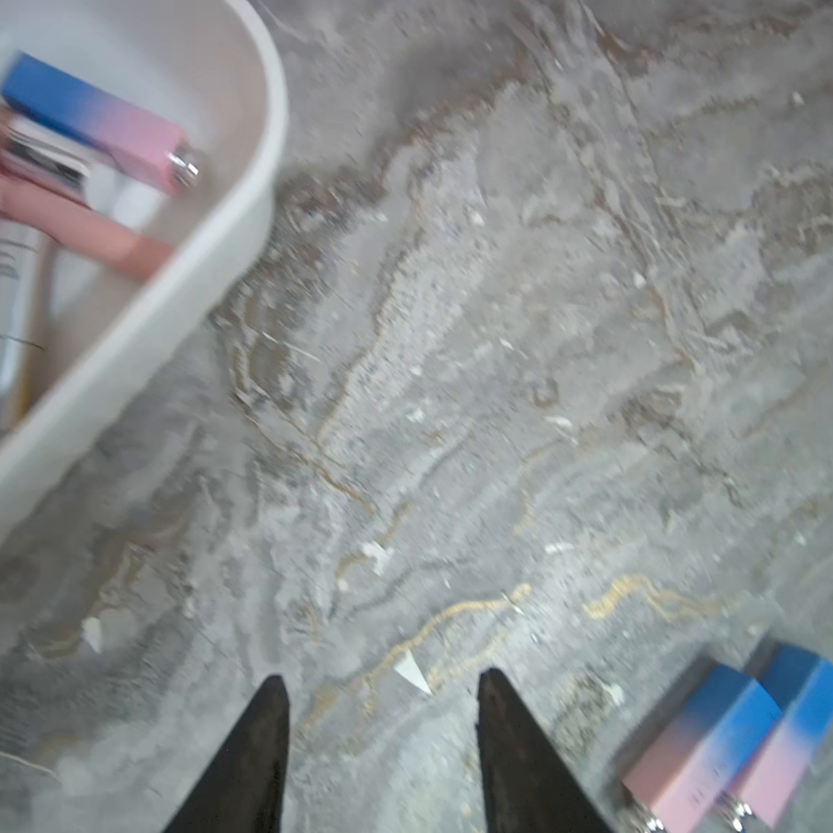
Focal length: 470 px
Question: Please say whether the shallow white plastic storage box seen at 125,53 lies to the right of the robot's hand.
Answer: No.

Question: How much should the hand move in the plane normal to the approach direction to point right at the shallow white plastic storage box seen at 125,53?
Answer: Left: 110 mm, up: 131 mm.

